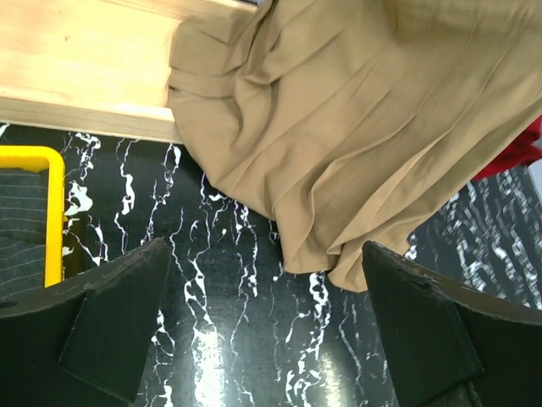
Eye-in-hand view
Question: How far are you from the yellow plastic bin at (32, 158)? Measure from the fingertips. No need to be exact.
Answer: 300mm.

Question: how far away is the grey pinstriped fabric at (23, 188) from the camera in this shot
No need to be exact.
Answer: 324mm.

Question: By how much should the gripper move forward to bring its tips level with the tan skirt at (341, 116)? No need to be exact.
Answer: 284mm.

Question: Is the tan skirt at (341, 116) leftward or rightward of the gripper?
Answer: Right.

Question: My fingers vs the grey pinstriped fabric at (23, 188): how far apart, left to right? No need to be exact.
Answer: 246mm left.

